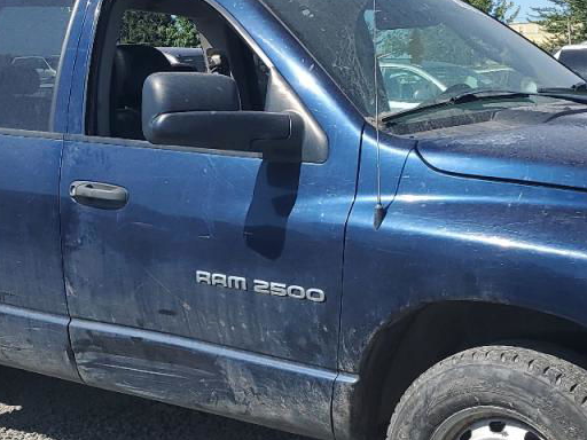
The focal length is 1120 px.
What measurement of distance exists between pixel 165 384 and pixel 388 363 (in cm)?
91

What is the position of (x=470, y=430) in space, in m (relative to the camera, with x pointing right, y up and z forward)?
(0.53, -0.63, 3.32)

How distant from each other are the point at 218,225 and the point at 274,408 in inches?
25.7

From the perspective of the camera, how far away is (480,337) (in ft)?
11.6

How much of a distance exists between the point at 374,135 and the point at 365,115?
10cm

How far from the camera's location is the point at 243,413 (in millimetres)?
3898

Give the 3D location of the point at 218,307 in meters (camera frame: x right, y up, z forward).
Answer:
(-0.26, -0.30, 3.83)

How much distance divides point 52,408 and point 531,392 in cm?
308

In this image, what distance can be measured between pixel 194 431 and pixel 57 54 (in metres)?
1.79

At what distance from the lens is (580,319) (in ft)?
10.00

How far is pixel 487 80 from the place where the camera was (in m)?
4.20

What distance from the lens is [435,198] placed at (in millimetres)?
3355

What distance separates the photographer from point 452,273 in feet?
10.7

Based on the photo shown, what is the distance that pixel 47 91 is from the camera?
442cm

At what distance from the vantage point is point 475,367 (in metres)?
3.25

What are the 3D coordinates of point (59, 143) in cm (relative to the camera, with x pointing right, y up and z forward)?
(-88, 28, 429)

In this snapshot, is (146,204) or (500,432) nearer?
(500,432)

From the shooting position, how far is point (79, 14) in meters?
4.40

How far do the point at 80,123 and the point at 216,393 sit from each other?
3.80ft

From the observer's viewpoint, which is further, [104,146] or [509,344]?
[104,146]

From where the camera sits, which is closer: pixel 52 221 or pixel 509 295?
pixel 509 295
